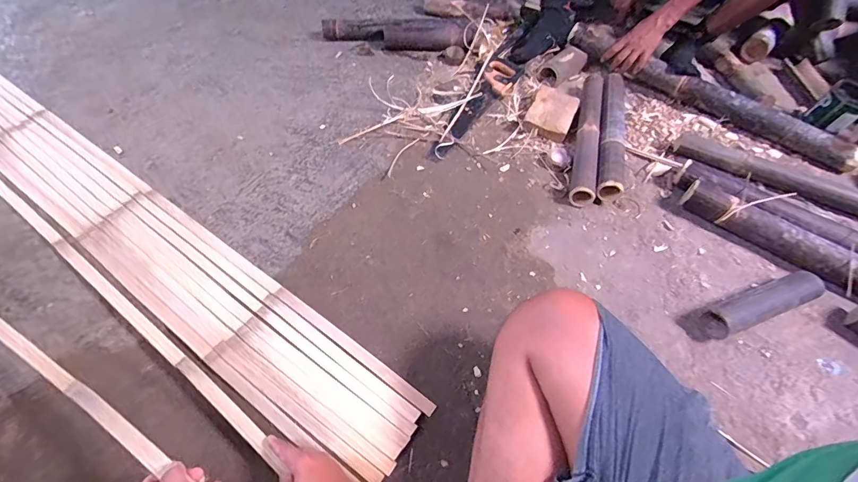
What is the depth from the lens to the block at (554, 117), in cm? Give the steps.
Edge pixels: (561, 90), (541, 135)
True size across the view ≈ 13.4 cm
Size in pixels = √((561 - 541)² + (135 - 90)²) = 49 px
Focal length ≈ 410 px
Depth = focal length × true size / size in pixels = 410 × 13.4 / 49 = 112.1 cm
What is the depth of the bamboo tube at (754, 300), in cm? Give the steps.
Edge pixels: (699, 329), (819, 278)
True size across the view ≈ 25.8 cm
Size in pixels = √((819 - 699)² + (329 - 278)²) = 130 px
Depth = focal length × true size / size in pixels = 410 × 25.8 / 130 = 81.4 cm
